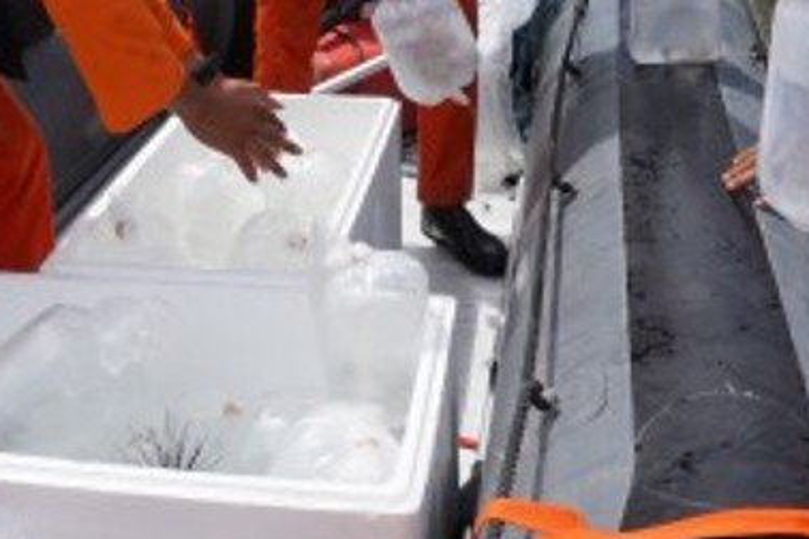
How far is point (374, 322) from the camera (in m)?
1.886
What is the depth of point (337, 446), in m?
1.690
